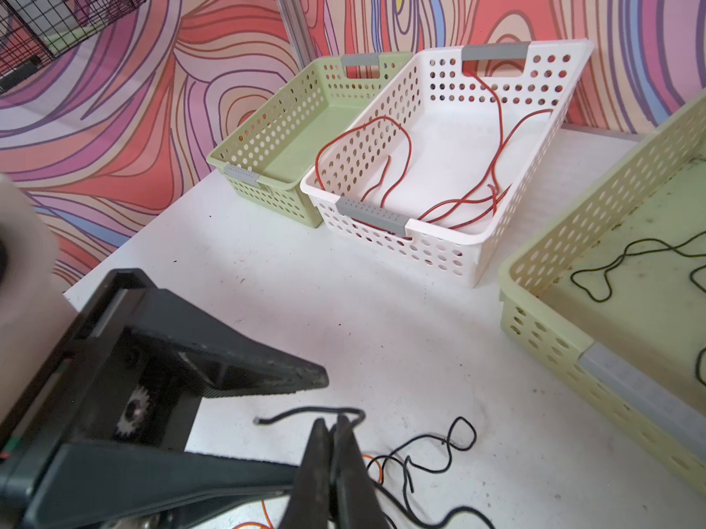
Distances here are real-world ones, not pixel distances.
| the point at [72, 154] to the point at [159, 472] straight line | 63.7 cm |
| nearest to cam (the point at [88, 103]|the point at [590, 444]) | the point at [590, 444] |
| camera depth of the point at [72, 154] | 47.9 cm |
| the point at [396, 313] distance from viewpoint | 31.0 cm |
